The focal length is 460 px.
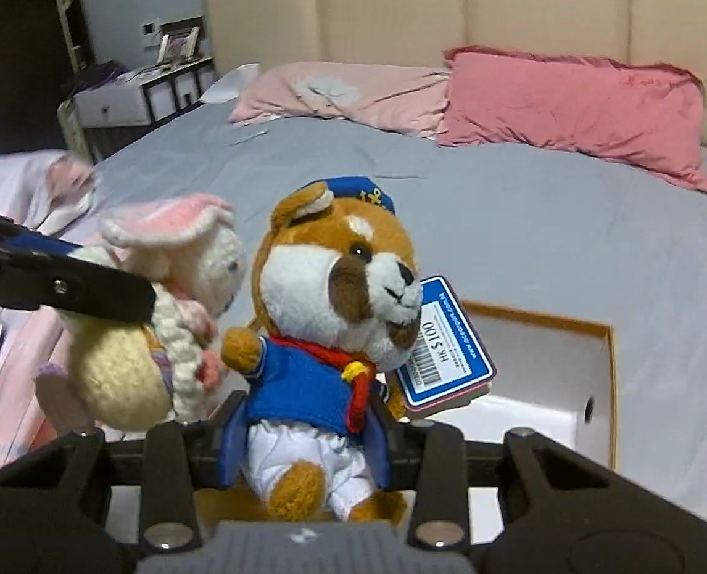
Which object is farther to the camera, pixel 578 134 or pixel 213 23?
pixel 213 23

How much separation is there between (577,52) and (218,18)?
1.22 meters

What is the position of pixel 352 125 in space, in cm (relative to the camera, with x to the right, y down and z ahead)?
(0.3, -41.0, 112.5)

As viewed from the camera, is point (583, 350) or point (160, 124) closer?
point (583, 350)

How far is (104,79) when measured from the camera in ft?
5.11

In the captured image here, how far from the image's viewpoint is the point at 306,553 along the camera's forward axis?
0.05m

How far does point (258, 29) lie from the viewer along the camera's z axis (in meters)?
1.40

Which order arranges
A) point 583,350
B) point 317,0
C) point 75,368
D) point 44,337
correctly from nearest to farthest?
point 75,368 → point 583,350 → point 44,337 → point 317,0

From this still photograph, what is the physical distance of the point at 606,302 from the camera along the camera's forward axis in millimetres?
535

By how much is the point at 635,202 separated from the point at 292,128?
2.733ft

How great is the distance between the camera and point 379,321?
0.14 m

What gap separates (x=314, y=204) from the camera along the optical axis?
146mm

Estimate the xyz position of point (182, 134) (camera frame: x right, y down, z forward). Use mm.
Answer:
(-486, -443, 1216)

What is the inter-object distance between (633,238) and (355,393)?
0.70m

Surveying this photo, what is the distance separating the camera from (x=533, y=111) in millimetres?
980

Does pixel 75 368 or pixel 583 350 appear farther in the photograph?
pixel 583 350

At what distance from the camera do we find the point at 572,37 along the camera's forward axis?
1027 millimetres

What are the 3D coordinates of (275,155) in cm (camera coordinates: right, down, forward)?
(-17.1, -29.6, 99.5)

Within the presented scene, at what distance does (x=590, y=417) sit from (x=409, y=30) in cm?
123.5

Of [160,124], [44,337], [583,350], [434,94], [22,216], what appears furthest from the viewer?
[160,124]

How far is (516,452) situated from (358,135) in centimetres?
105.2

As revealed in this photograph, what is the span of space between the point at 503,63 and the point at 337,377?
1207mm

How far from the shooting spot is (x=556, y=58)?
1056 mm
